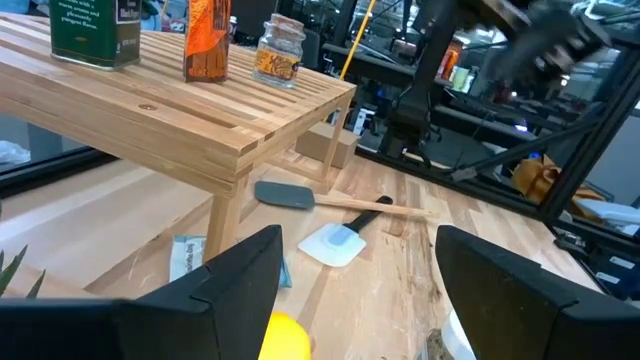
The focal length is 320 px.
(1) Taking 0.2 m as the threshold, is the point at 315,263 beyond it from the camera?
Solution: Yes
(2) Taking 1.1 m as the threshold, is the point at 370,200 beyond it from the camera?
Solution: No
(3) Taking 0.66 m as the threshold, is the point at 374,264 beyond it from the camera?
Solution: No
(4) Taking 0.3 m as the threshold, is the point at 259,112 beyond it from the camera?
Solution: No
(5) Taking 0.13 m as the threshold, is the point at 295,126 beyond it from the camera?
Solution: Yes
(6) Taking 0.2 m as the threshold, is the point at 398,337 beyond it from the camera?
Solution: Yes
